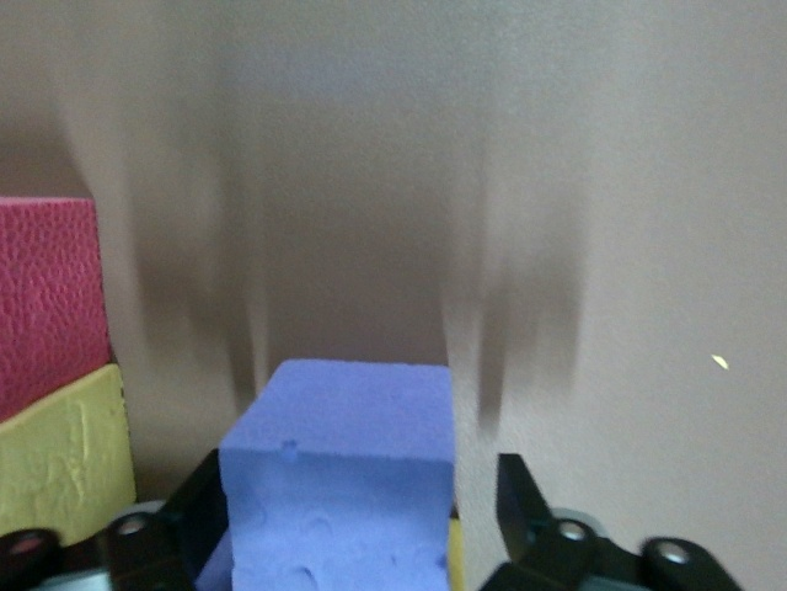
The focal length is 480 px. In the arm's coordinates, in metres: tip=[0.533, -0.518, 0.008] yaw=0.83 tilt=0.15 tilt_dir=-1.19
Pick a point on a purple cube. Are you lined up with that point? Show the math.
Purple cube: pixel (346, 480)
Going straight down, the gripper lands at: (371, 460)
Offset right in the image ~ 0.002 m
Offset up in the image ~ 0.032 m (as if seen from straight overhead; perspective puts the point's pixel below the landing spot)
Image right, in the arm's axes = (cos(yaw), sin(yaw)) = (cos(0.83), sin(0.83)) = (0.675, 0.738)
Image up, in the arm's axes = (-sin(yaw), cos(yaw)) = (-0.738, 0.675)
Move = offset right * image right + offset up * image up = 0.002 * (0.675, 0.738) + 0.032 * (-0.738, 0.675) = (-0.022, 0.023) m
New position = tip + move = (0.533, -0.518) + (-0.022, 0.023) = (0.511, -0.495) m
Distance to move = sqrt((-0.022)**2 + 0.023**2) = 0.032 m
Lined up (within 0.02 m)? 0.032 >= 0.02, so no
